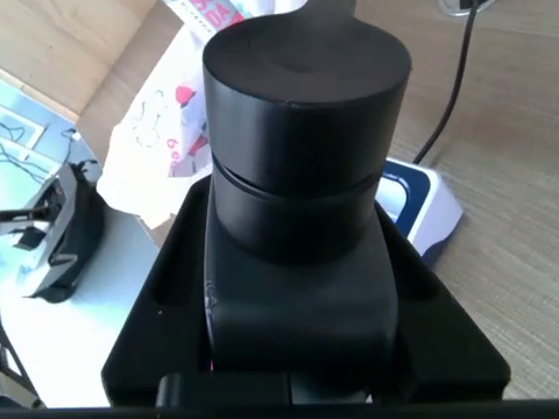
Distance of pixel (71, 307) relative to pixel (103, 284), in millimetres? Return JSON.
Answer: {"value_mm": 274}
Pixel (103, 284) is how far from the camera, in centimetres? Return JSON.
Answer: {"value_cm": 176.0}
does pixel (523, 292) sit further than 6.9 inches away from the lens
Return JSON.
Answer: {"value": true}
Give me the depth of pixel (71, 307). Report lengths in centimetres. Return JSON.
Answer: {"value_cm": 185.4}
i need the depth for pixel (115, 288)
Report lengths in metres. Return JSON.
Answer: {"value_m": 1.689}
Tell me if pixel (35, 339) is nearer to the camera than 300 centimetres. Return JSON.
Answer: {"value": true}
